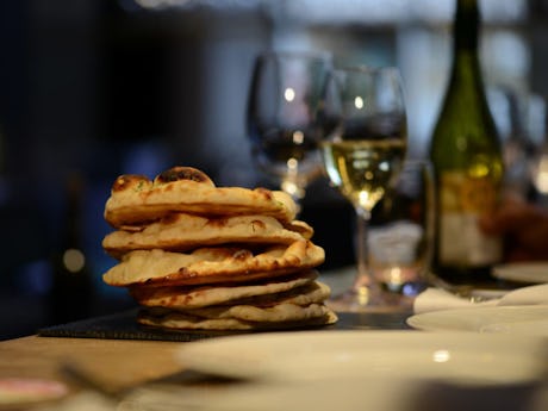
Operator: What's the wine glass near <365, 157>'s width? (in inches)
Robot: About 2.9 in.
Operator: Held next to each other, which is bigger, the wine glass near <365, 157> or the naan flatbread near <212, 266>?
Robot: The wine glass.
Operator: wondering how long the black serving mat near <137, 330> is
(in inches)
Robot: About 10.4 in.
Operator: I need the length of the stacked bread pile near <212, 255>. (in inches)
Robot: About 6.6 in.
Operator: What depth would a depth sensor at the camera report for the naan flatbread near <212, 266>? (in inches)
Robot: About 44.8 in.
